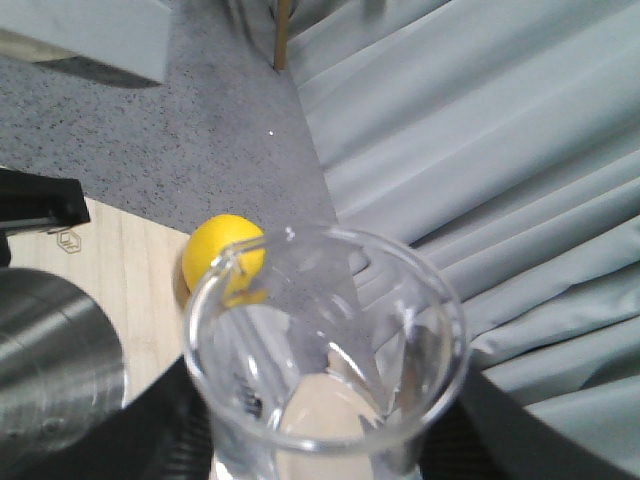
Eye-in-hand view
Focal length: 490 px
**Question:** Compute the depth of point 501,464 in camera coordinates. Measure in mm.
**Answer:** 65 mm

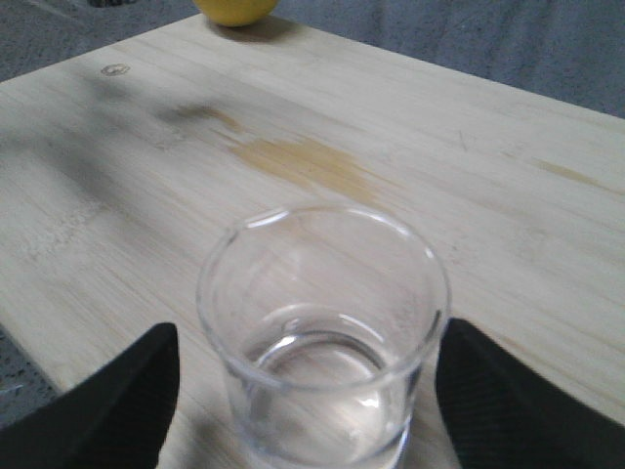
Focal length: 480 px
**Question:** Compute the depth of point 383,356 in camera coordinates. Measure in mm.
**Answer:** 150 mm

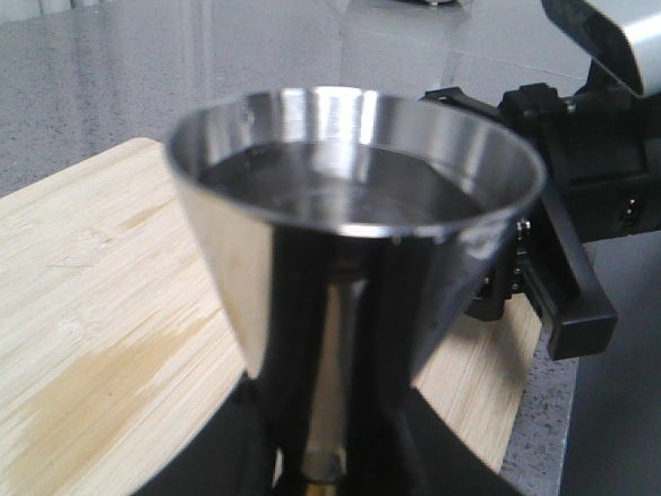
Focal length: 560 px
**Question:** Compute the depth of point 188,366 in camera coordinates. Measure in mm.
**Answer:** 219 mm

